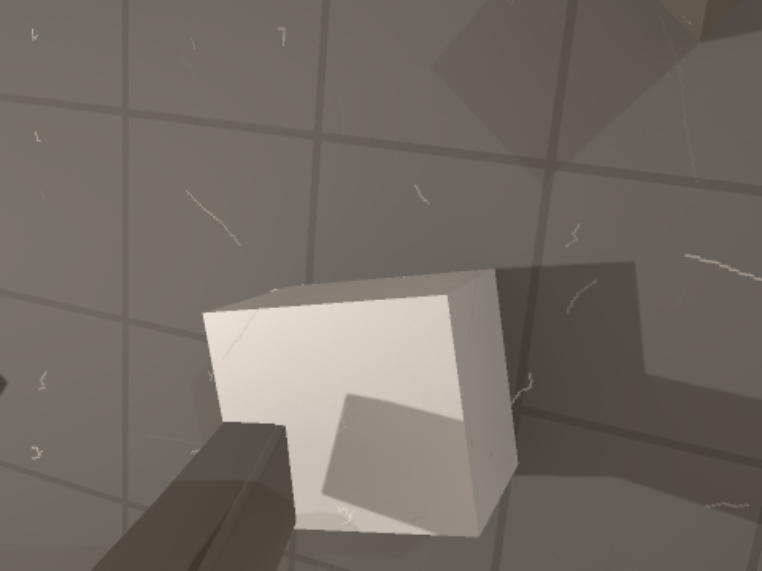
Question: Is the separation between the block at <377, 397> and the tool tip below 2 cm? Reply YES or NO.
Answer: NO

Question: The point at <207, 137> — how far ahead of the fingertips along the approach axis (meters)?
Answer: 0.057 m

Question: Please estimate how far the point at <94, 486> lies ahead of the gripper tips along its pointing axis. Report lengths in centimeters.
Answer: 4.8 cm

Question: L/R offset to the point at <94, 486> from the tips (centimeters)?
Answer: left by 12.5 cm

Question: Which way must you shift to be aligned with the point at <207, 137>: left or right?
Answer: left

